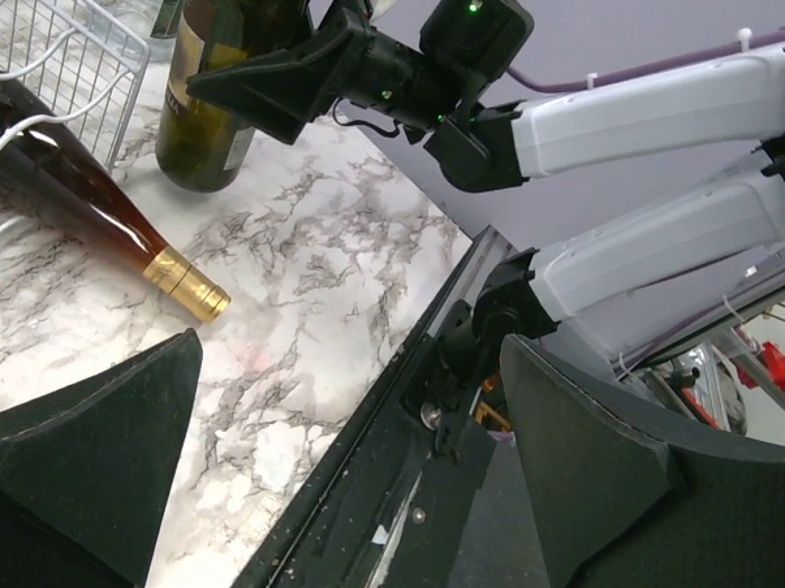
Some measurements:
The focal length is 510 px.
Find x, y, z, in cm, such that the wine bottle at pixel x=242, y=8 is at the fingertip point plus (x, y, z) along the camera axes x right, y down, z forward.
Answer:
(-7.7, -19.5, 17.7)
